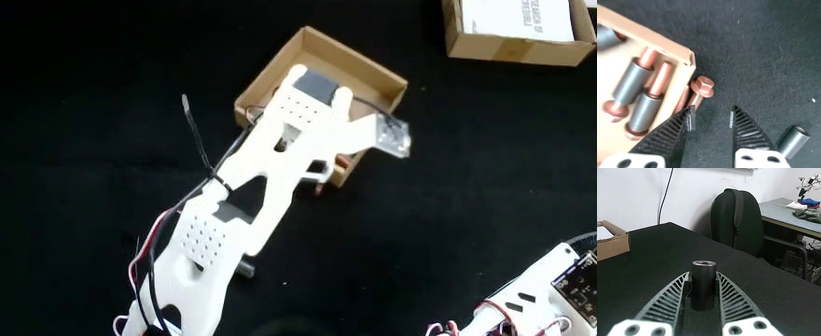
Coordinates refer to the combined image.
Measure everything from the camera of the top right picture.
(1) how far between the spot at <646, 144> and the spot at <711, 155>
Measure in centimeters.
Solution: around 18.4 cm
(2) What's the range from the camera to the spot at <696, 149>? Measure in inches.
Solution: around 9.2 in
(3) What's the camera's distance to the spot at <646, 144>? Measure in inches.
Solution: around 3.2 in
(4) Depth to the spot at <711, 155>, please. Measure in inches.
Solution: around 9.5 in
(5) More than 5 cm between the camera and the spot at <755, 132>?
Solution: yes
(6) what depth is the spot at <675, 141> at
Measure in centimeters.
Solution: around 8.6 cm
